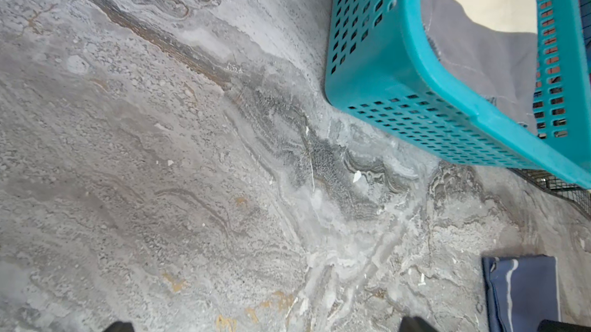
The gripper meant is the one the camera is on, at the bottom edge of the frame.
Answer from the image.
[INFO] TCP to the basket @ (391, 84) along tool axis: 4.5 inches
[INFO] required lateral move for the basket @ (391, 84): right
